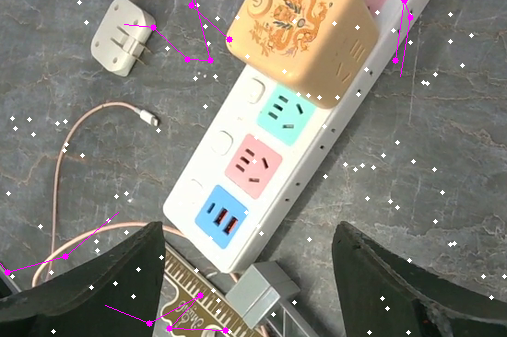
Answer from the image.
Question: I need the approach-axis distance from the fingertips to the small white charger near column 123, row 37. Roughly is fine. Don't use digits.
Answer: Twenty-six centimetres.

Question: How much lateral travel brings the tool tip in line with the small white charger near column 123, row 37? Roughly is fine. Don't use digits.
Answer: Left twelve centimetres.

